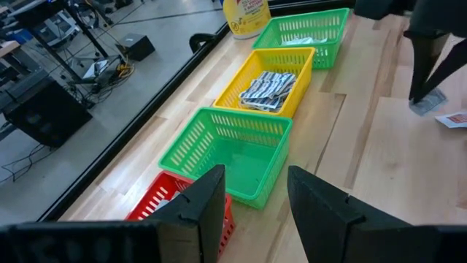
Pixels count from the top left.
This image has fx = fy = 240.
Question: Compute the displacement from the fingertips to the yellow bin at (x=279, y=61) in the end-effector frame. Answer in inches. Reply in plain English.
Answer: The yellow bin at (x=279, y=61) is 2.6 in right, 1.3 in up and 13.2 in forward.

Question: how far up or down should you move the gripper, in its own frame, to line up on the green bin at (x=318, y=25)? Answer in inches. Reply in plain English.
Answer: In the end effector's frame, the vertical correction needed to align with the green bin at (x=318, y=25) is 3.8 in up.

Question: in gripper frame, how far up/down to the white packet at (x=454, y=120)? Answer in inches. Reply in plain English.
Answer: In the gripper's frame, the vertical correction needed to align with the white packet at (x=454, y=120) is 0.9 in down.

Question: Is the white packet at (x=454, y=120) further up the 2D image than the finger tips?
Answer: Yes.

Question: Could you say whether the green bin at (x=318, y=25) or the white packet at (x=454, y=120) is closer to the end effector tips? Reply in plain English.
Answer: My pick is the white packet.

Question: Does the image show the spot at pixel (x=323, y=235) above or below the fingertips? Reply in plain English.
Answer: The spot at pixel (x=323, y=235) appears below the fingertips in the image.

